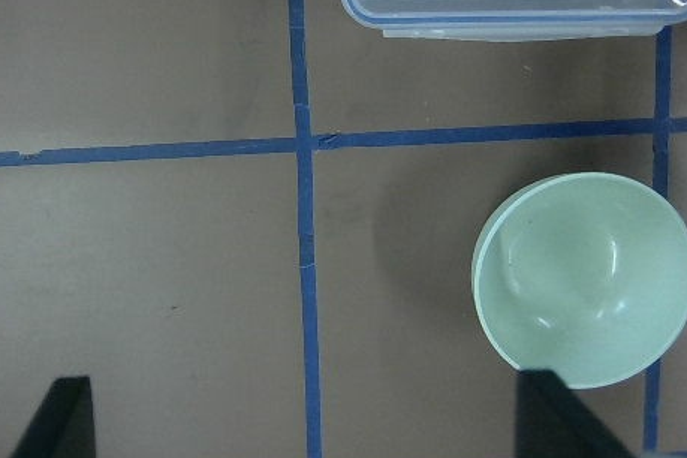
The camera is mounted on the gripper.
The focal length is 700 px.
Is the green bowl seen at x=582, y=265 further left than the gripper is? no
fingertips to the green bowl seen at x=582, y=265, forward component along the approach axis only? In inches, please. approximately 11.9 inches
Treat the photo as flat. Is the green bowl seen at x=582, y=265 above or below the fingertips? above
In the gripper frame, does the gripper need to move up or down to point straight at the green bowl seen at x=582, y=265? down
